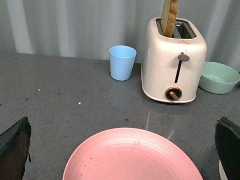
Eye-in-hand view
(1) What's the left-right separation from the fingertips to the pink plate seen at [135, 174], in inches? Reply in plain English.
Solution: The side-to-side move that centers the gripper on the pink plate seen at [135, 174] is 2.0 in right.
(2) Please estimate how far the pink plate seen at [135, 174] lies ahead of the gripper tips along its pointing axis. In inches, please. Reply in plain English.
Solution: Looking down the gripper's axis, the fingertips are behind the pink plate seen at [135, 174] by 7.0 in.
